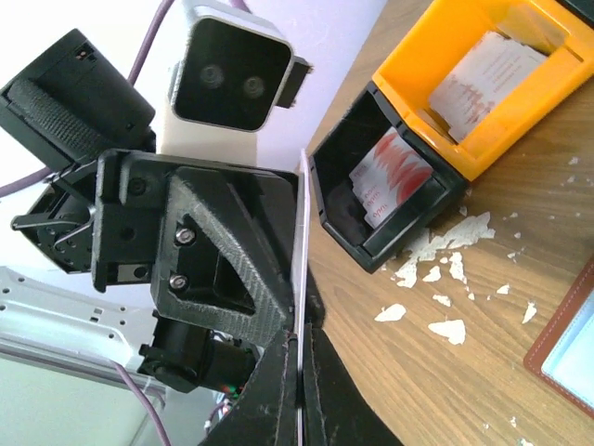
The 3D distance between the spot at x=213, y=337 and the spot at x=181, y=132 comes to 38.7 centimetres.
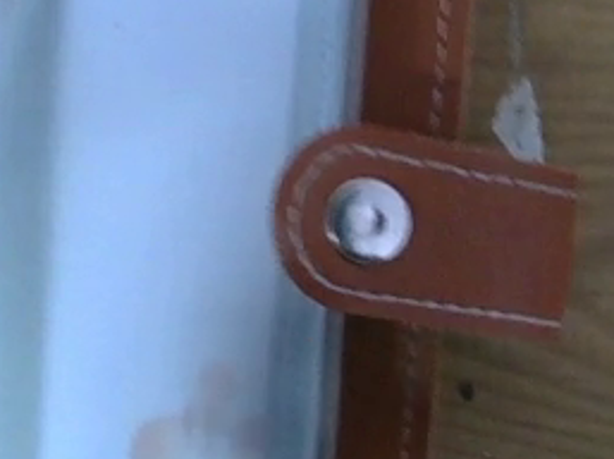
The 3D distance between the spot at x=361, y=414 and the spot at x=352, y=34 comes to 5.1 centimetres.
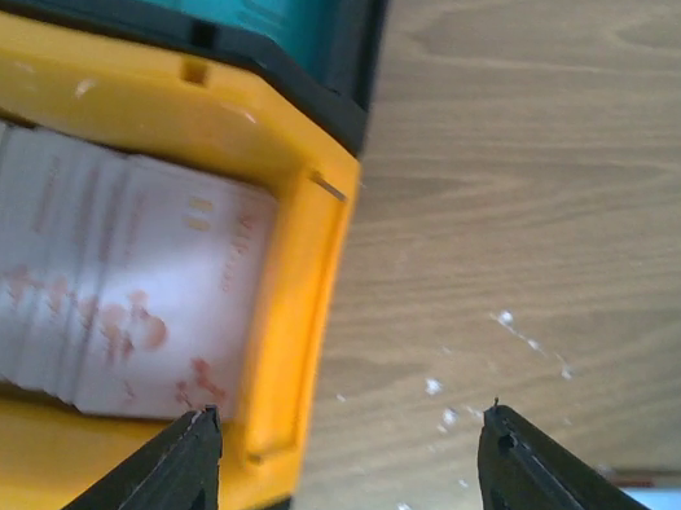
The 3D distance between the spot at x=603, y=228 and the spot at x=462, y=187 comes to 7.4 centimetres.
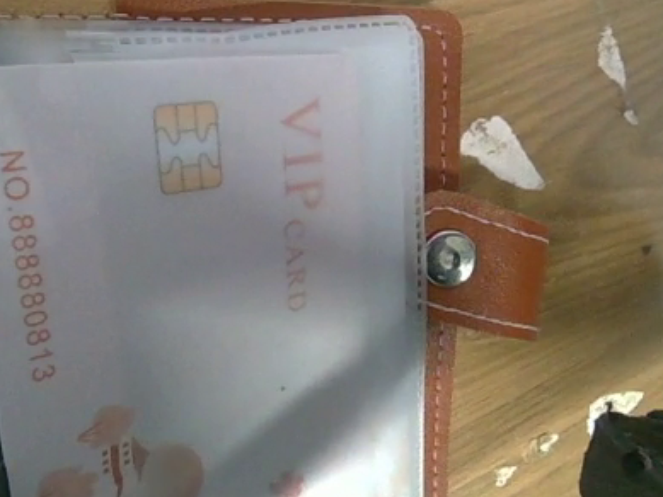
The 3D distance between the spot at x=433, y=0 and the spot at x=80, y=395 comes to 8.6 centimetres.
